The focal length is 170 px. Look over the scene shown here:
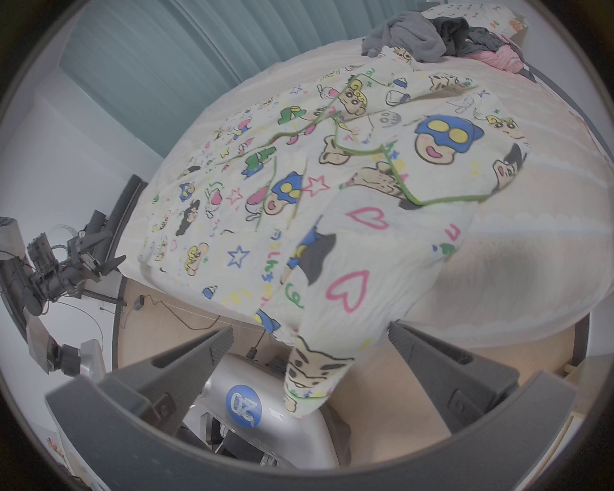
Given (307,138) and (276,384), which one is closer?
(307,138)

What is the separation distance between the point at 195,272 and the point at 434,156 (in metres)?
0.249

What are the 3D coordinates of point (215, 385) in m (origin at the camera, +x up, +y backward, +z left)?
(-0.337, -0.293, 0.219)

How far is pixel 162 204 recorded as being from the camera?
0.952 ft

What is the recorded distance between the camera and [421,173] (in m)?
0.089

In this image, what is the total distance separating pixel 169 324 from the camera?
0.807 meters

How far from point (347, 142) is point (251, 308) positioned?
16.8cm

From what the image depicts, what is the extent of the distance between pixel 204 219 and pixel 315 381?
22.1 cm

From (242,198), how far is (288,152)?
75mm

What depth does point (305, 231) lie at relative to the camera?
0.435 ft

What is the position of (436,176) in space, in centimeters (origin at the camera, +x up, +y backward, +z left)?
(4.4, -8.4, -8.3)

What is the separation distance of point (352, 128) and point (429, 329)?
0.206 metres

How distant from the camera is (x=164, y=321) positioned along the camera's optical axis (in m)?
0.839

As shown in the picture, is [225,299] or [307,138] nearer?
[225,299]

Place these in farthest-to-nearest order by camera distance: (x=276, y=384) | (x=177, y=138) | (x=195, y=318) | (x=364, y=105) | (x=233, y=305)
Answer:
1. (x=177, y=138)
2. (x=195, y=318)
3. (x=276, y=384)
4. (x=364, y=105)
5. (x=233, y=305)

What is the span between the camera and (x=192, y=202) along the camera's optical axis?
0.798ft

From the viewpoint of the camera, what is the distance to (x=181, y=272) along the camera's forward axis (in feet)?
0.614

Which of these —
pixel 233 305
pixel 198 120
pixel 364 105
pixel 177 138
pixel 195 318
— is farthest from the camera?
pixel 177 138

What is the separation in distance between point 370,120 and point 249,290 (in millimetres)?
223

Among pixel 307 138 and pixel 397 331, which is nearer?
pixel 397 331

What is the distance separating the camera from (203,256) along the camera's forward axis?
17.4 cm

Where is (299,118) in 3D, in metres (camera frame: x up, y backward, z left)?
(0.178, -0.196, 0.009)

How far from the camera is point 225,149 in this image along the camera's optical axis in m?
0.270
